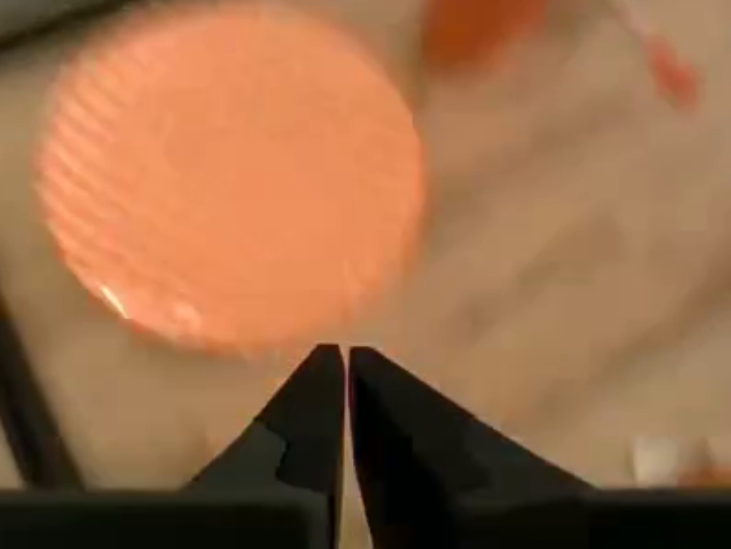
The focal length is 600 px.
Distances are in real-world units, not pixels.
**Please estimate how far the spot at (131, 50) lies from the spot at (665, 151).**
approximately 337 mm

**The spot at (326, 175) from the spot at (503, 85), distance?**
approximately 136 mm

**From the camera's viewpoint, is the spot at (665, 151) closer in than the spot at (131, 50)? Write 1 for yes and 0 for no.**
0

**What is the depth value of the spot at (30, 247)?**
approximately 309 mm

